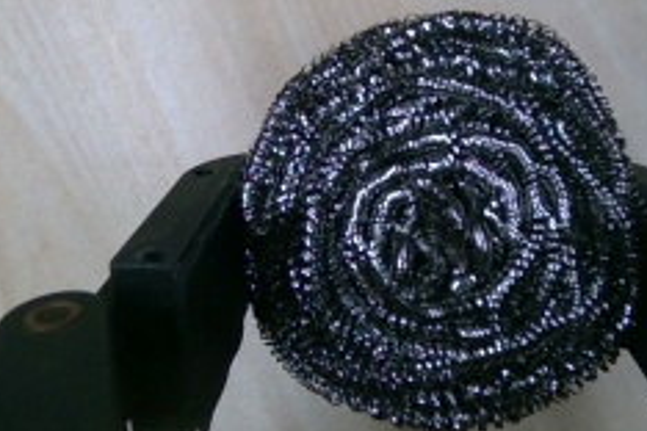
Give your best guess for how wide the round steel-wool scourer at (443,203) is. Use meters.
Approximately 0.049 meters.

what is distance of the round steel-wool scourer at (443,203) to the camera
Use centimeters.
7.0 centimeters.

